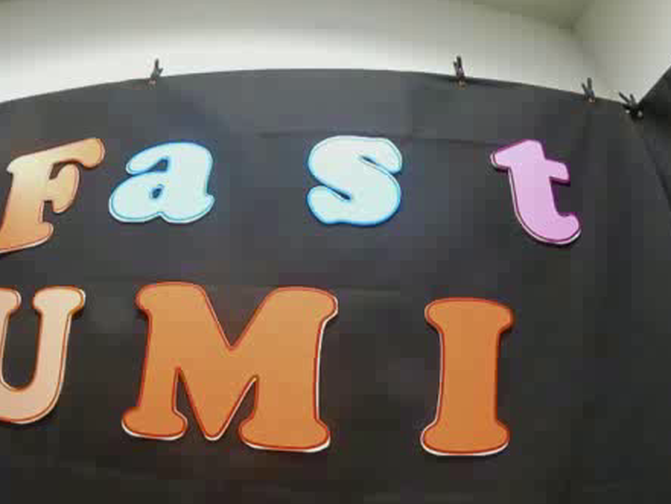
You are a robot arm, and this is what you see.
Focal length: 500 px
Question: Please tell me the depth of the surface at (x=394, y=181) as seen from the camera. Use centimetres. Leave out the unit.
Answer: 104.0

Question: what depth is the surface at (x=361, y=329) at
Use centimetres. Leave out the unit.
Answer: 88.4

Question: In this photo, does the surface at (x=413, y=46) lie less than 100 centimeters from the point the shot was taken from?
Answer: No.

Question: Seen from the camera, which is farther off, the surface at (x=390, y=373) or the surface at (x=340, y=185)?
Answer: surface at (x=340, y=185)

